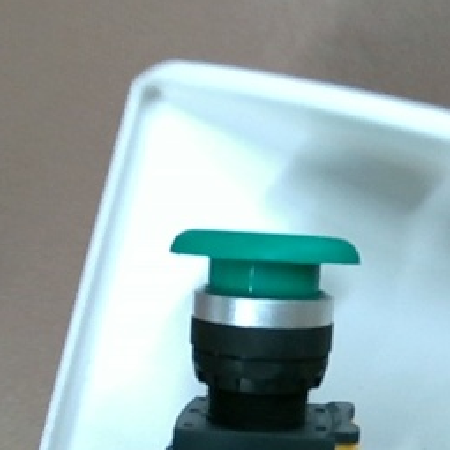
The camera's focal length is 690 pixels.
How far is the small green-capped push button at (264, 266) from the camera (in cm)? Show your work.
True size ≈ 1.2 cm
Opposite edges: (263, 296), (266, 233)
Size in the image = √((266 - 263)² + (296 - 233)²) = 63 px
Depth = focal length × true size / size in the image = 690 × 1.2 / 63 = 13.1 cm
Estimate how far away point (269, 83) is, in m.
0.225
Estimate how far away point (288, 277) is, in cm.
13.1
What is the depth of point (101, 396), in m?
0.249
